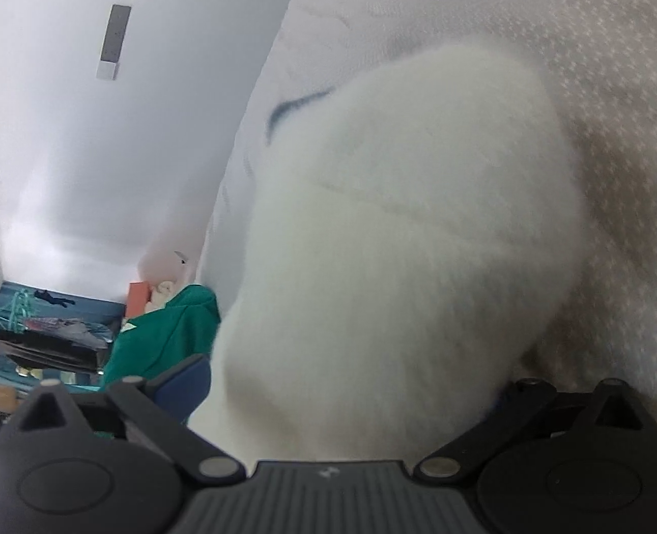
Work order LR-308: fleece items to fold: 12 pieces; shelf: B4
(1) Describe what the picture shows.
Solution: A black gripper is up against a fluffy white item lying on patterned fabric, with a green cloth and some clutter off to the left near a pale wall.
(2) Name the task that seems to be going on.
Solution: Picking up or folding a garment
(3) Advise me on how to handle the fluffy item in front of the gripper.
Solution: Pinch a fold of the soft fabric firmly and lift it slowly so it doesn't slip or snag.
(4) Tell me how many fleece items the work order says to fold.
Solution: 12 pieces
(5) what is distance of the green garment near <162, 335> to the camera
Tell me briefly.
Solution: About 0.62 m.
